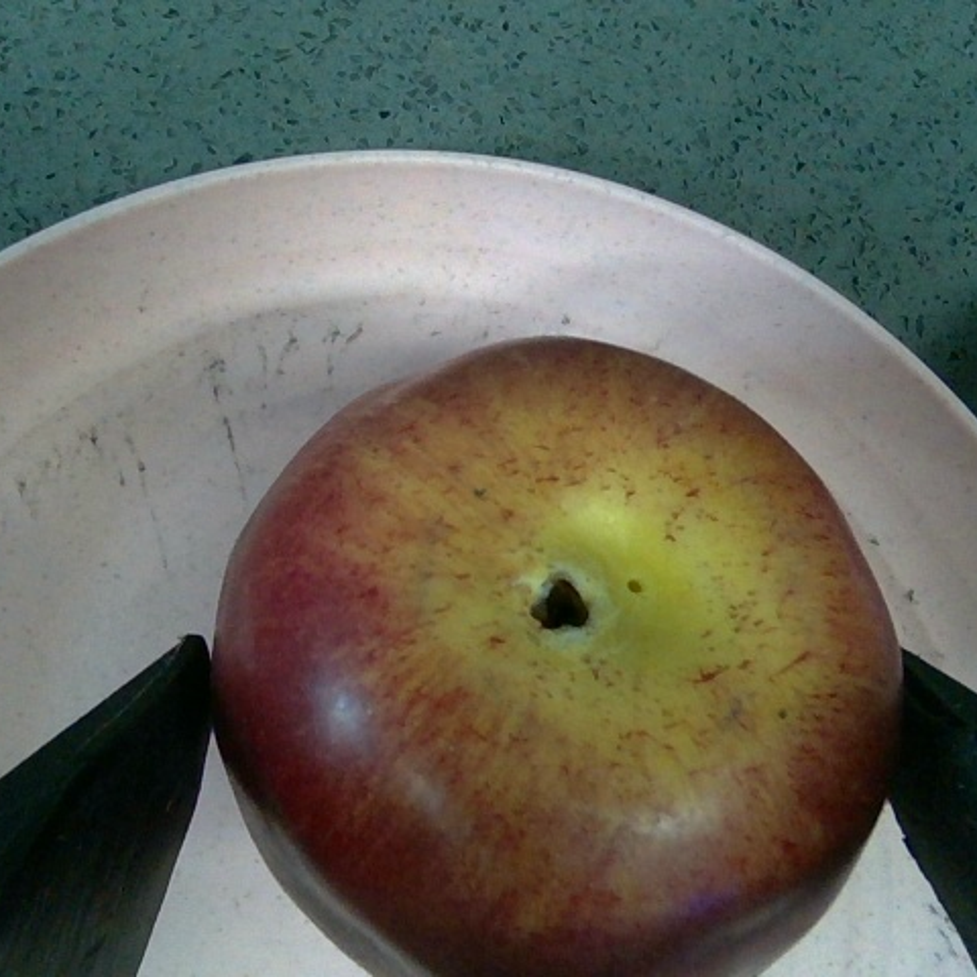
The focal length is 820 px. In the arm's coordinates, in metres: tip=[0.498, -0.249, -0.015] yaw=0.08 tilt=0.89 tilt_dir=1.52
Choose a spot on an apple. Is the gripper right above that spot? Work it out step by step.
Apple: pixel (558, 656)
Where the gripper would land: (531, 671)
Gap right in the picture ≈ -0.005 m, after correcting for the viewing angle (in raw pixels, the point is right of the landing spot)
Gap up in the picture ≈ -0.003 m
Picture right, in the arm's axes = (cos(yaw), sin(yaw)) = (cos(0.08), sin(0.08)) = (0.997, 0.080)
Picture up, in the arm's axes = (-sin(yaw), cos(yaw)) = (-0.080, 0.997)
Move = gap right × picture right + gap up × picture up = -0.005 × (0.997, 0.080) + (-0.003) × (-0.080, 0.997) = (-0.005, -0.003) m
Goal = tip + move = (0.498, -0.249) + (-0.005, -0.003) = (0.493, -0.252) m
Length of the move = √((-0.005)² + (-0.003)²) = 0.006 m
Lined up (within 0.02 m)? 0.006 < 0.02, so yes
